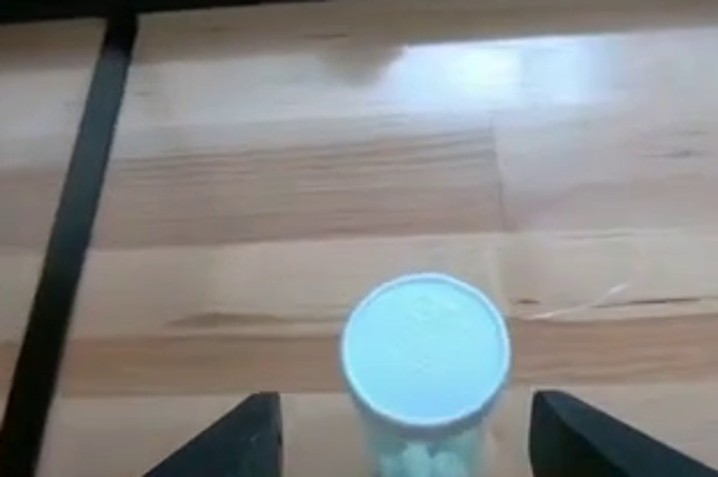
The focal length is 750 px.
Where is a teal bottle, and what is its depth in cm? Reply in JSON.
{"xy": [425, 390], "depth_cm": 11.4}
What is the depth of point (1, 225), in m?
0.22
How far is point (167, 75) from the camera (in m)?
0.24
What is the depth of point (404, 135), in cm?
22.2
